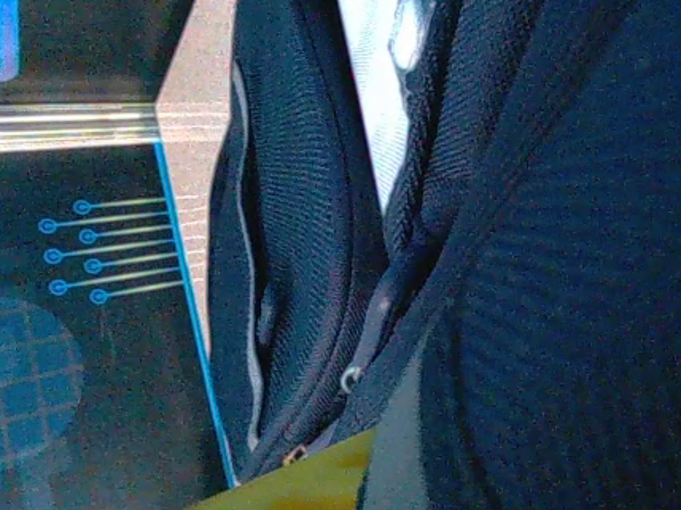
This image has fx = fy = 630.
(1) In this photo, does point (105, 80) lie less than 300 mm from the point the shot was taken from?
Solution: No
(2) Point (73, 382) closer than 2000 mm to the lens?
Solution: Yes
(3) I want the depth gap: how far behind point (128, 18) is point (128, 364) in millimeters? A rough figure will do.
Solution: 132 mm
(4) Give the depth of point (48, 223) relative to the camera. In millimeters, please. A rough figure will do.
Solution: 757 mm
(5) Along the viewing direction, how far away is point (102, 302) in millimeters? A rough figure will do.
Solution: 760 mm
(6) How far does the camera sit from point (206, 391) in millimeters? A rough figure will do.
Solution: 784 mm
